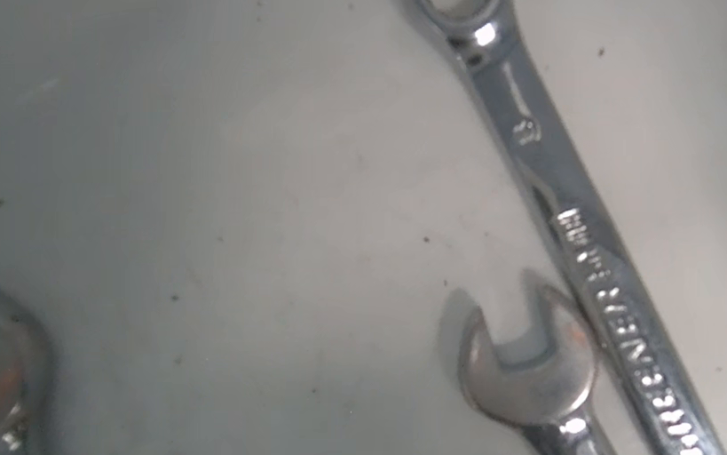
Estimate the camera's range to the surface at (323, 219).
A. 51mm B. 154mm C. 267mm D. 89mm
D
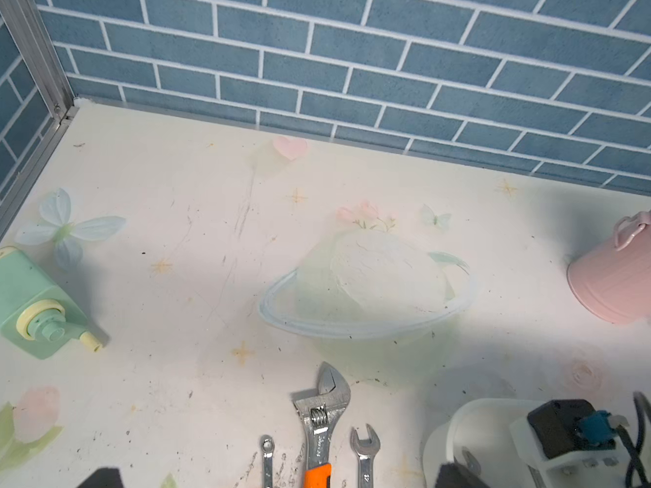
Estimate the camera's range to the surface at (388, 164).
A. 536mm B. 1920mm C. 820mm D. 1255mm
A
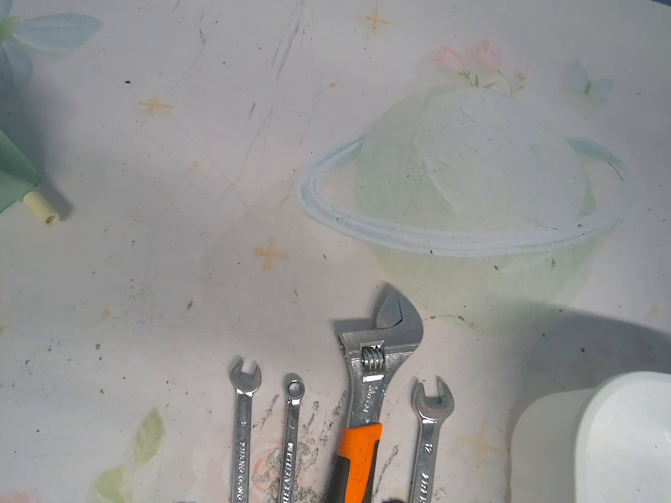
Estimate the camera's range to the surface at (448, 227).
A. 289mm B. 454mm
A
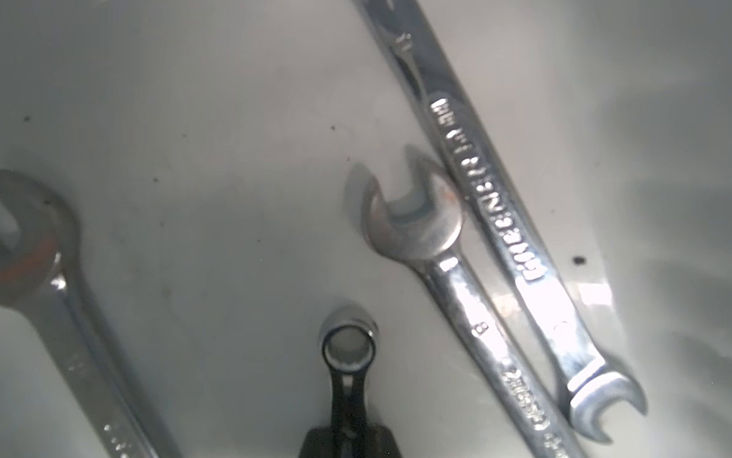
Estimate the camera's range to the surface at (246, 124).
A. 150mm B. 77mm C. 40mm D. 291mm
B
